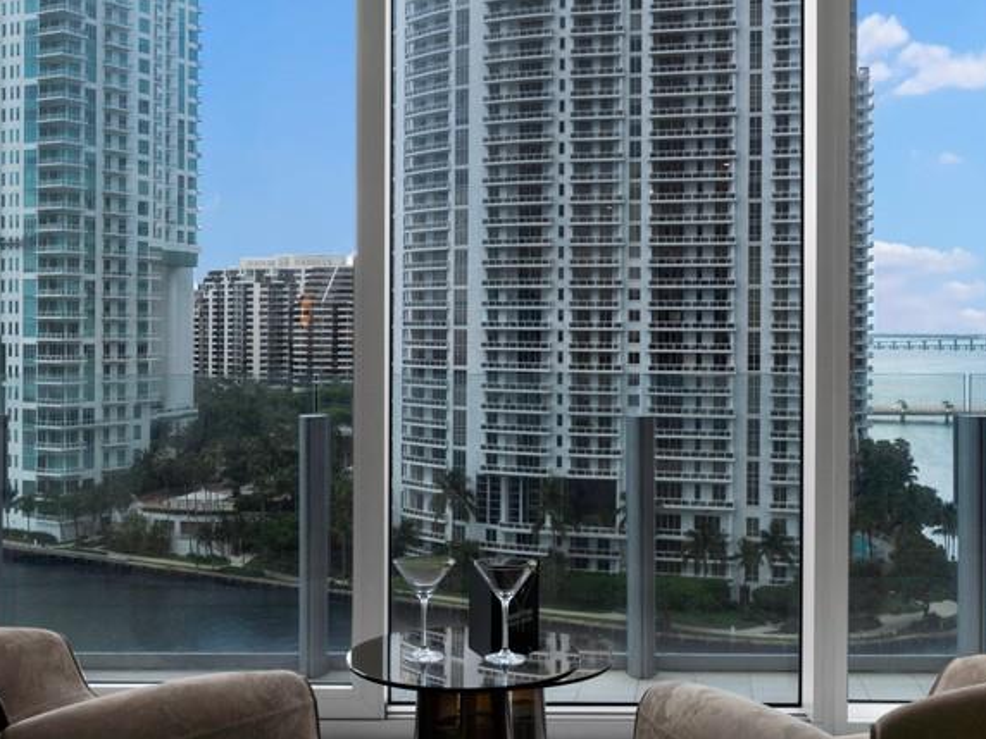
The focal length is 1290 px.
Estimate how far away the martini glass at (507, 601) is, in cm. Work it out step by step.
Endpoints: (505, 556), (505, 669)
Physical size ≈ 23.9 cm
Size in pixels = 669 − 556 = 113 px
Distance from the camera = focal length × physical size / size in pixels = 1290 × 23.9 / 113 = 272.8 cm
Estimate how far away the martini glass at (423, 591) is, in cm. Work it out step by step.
Endpoints: (423, 555), (425, 664)
Physical size ≈ 23.4 cm
Size in pixels = √((425 − 423)² + (664 − 555)²) = 109 px
Distance from the camera = focal length × physical size / size in pixels = 1290 × 23.4 / 109 = 276.9 cm
